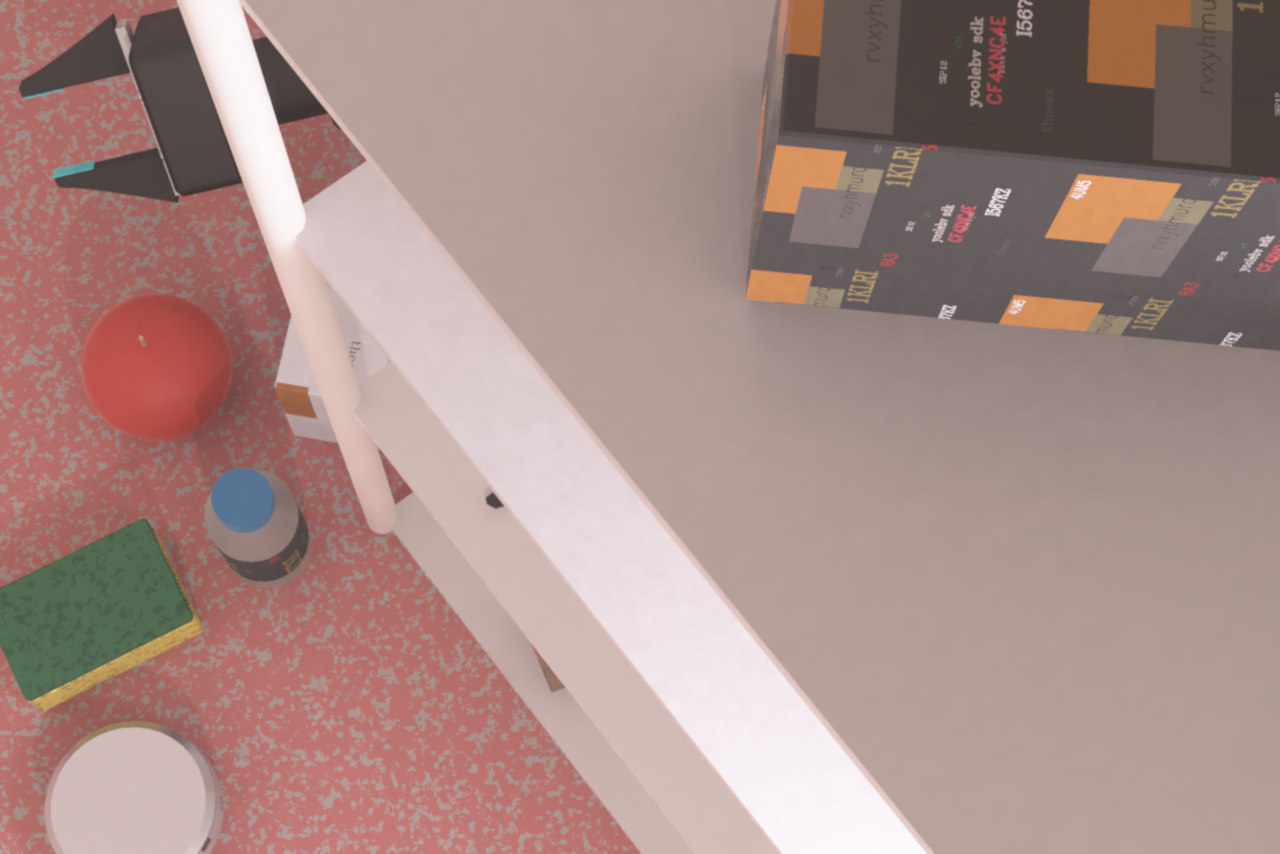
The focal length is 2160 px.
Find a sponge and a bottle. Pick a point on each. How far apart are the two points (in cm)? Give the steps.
Sponge: pixel (93, 615), depth ≈ 110.5 cm
Bottle: pixel (258, 527), depth ≈ 106.7 cm
Offset across the image ≈ 10.2 cm
Depth offset = 110.5 - 106.7 = 3.8 cm
Distance = sqrt(offset across the image^2 + depth offset^2) = sqrt(10.2^2 + 3.8^2) = 10.9 cm
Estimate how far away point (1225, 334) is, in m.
0.541
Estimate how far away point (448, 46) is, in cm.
56.8
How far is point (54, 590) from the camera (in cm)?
110.8
